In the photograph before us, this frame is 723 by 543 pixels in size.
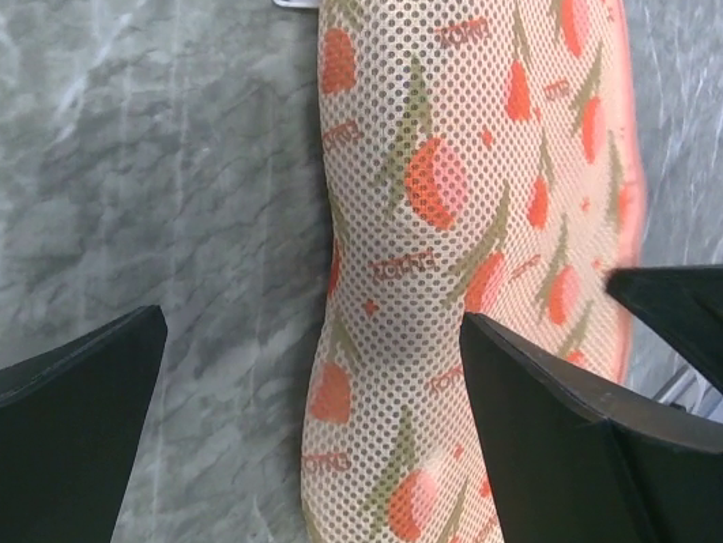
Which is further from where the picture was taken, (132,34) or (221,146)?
(221,146)

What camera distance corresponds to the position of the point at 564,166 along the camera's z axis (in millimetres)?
228

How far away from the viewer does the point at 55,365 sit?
0.096 metres

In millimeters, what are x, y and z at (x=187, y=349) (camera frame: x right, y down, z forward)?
(-62, 28, 187)

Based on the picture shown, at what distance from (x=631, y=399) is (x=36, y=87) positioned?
16.7 centimetres

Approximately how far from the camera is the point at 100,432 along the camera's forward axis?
0.108m

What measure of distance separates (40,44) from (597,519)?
0.572ft

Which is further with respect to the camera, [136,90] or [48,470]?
[136,90]

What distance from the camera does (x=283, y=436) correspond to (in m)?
0.220

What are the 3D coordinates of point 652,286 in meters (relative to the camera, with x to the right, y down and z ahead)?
(0.132, 0.007, 0.248)

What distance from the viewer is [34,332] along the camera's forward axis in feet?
0.510

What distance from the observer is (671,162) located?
408 millimetres

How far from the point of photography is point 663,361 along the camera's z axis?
0.448 m

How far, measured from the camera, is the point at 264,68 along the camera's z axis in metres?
0.190

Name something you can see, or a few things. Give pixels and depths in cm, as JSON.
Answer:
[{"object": "laundry bag", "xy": [443, 187], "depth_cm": 17.8}]

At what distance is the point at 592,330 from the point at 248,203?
0.567 feet

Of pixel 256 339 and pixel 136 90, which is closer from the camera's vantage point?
pixel 136 90

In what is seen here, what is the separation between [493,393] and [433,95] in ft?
0.318
